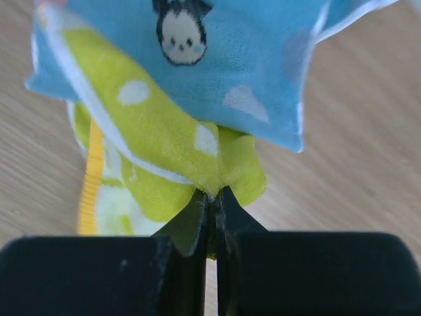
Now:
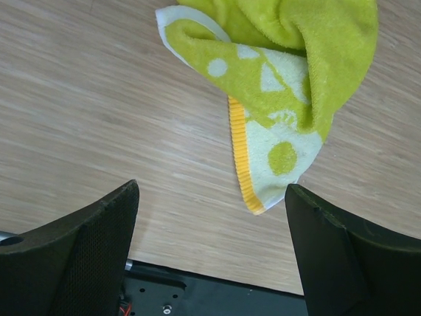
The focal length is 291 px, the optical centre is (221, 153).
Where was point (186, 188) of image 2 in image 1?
out of view
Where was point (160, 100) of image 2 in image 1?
out of view
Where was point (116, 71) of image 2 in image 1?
out of view
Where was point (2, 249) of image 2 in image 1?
on the gripper
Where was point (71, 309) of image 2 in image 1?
on the gripper
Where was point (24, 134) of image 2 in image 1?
out of view
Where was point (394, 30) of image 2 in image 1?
out of view
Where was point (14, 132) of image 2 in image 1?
out of view
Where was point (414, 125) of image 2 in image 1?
out of view
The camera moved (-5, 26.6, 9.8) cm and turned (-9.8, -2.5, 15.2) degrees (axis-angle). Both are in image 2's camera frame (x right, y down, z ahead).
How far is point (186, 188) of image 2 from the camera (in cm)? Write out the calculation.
Match in image 1: out of view, so can't triangulate
Estimated depth ≈ 30.1 cm
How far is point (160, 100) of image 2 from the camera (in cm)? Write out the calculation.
Match in image 1: out of view, so can't triangulate
Estimated depth ≈ 26.1 cm
